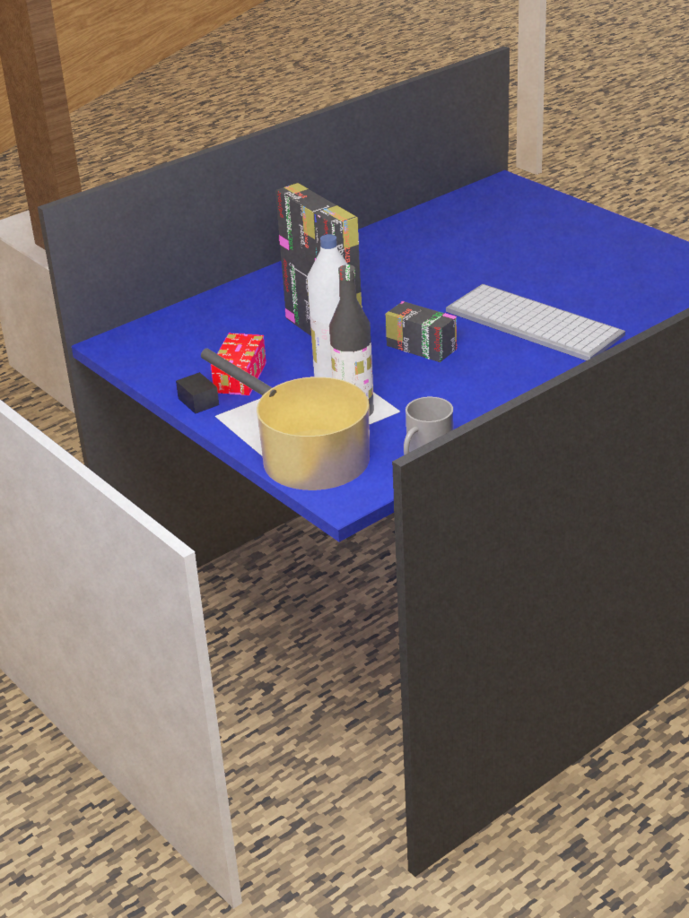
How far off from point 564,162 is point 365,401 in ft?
10.41

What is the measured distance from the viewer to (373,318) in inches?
121.98

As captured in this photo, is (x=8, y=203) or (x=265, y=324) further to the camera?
(x=8, y=203)

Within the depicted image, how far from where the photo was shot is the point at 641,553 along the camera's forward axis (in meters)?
2.82

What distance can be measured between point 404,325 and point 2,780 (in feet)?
4.09

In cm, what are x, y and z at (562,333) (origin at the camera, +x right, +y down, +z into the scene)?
(44.3, -25.5, 297.3)

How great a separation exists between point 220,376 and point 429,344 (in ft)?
1.39

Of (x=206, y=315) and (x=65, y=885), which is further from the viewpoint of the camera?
(x=206, y=315)

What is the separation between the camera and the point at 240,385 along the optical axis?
2.86 m

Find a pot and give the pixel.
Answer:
(308,417)

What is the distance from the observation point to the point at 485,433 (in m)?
2.34

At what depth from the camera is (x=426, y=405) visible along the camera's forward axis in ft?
8.67

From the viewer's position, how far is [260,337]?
2.92 m

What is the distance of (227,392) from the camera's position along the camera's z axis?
9.421ft

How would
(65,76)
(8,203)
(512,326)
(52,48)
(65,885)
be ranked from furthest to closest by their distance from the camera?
(65,76)
(8,203)
(52,48)
(512,326)
(65,885)

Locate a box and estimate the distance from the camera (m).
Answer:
(241, 357), 2.861 m

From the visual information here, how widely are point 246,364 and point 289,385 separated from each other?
18.8 cm

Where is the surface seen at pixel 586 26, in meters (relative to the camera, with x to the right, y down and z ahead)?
(1.125, -2.014, 6.823)

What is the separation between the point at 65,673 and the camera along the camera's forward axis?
2.96 meters
